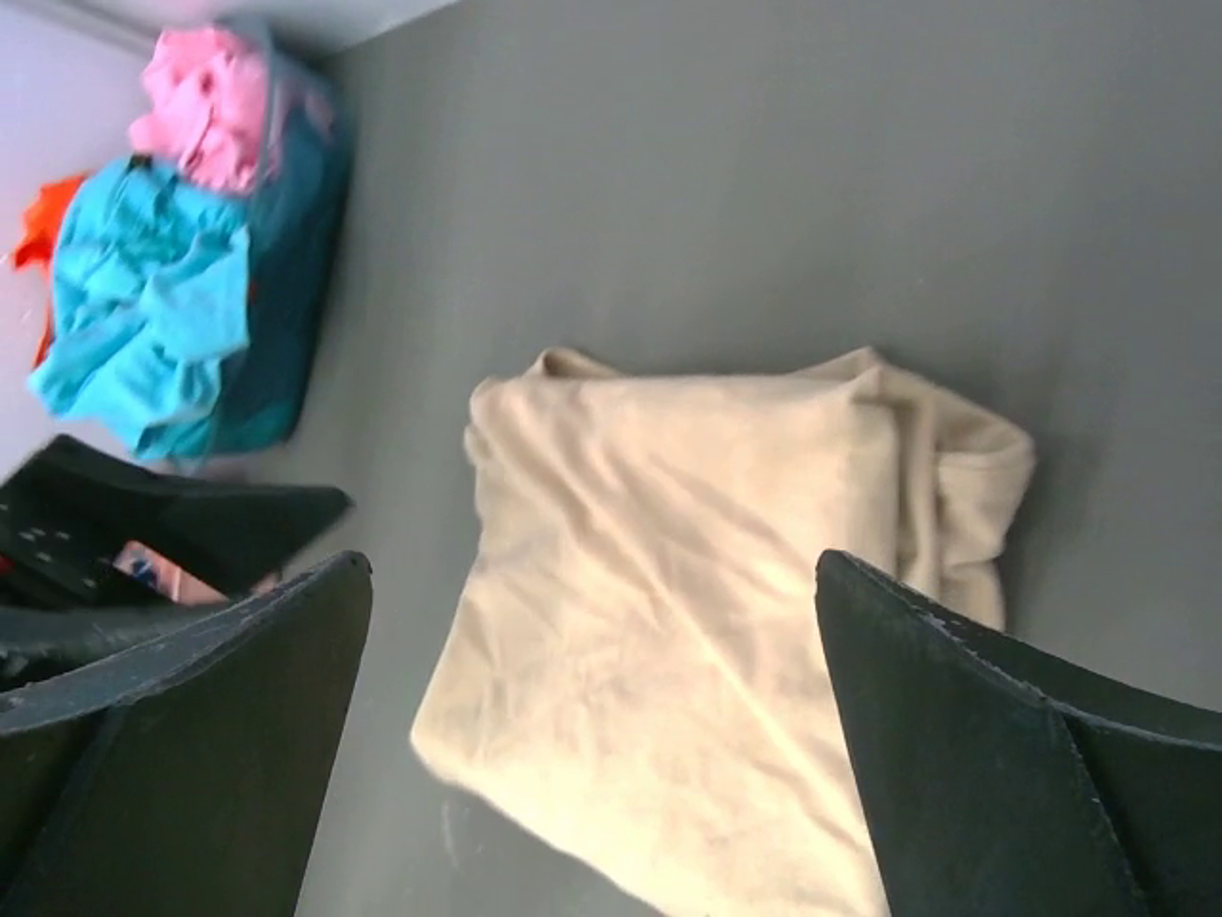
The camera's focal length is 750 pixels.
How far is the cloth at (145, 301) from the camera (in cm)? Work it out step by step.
Physical span ≈ 19.8 cm
Endpoints: (88, 414), (203, 190)
Span in the image = √((203 − 88)² + (414 − 190)²) = 252 px
Distance = focal length × physical span ÷ span in the image = 750 × 19.8 ÷ 252 = 58.9 cm
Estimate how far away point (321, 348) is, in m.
0.61
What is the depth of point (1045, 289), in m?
0.22
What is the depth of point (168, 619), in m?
0.24
